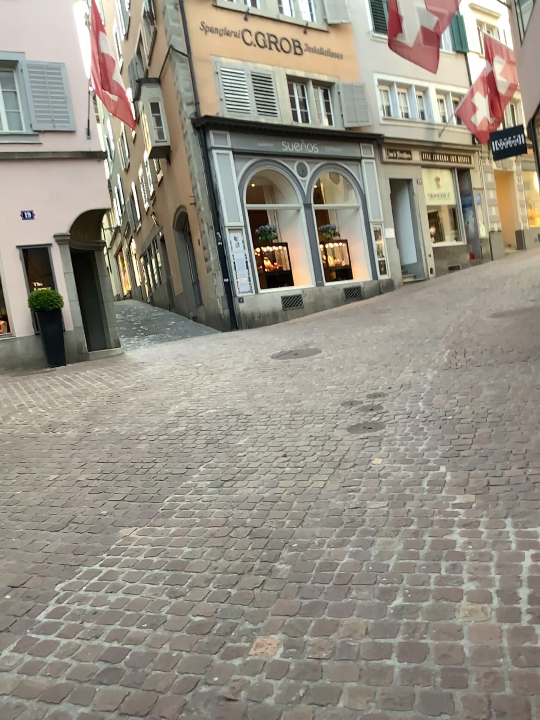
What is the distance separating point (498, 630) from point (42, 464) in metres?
3.73

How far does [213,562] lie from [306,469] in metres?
1.17

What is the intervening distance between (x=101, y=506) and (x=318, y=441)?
1.57m

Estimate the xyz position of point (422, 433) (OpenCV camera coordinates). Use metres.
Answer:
(1.05, 0.56, 4.11)

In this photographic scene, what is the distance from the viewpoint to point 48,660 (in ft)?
7.32

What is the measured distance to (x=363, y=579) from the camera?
2.40m

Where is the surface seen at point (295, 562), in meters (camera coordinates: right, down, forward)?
(0.12, 0.93, 2.65)

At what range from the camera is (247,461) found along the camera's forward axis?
415 centimetres

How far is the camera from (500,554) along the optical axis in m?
2.38

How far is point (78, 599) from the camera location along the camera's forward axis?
264 cm

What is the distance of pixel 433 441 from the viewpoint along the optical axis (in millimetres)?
3900

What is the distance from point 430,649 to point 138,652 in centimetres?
105

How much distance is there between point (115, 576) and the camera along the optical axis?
2785mm

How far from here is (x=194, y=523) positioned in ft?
10.6

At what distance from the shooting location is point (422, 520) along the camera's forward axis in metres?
2.81

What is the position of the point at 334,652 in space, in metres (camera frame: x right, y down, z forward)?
(0.22, 1.00, 1.99)

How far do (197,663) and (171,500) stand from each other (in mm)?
1579
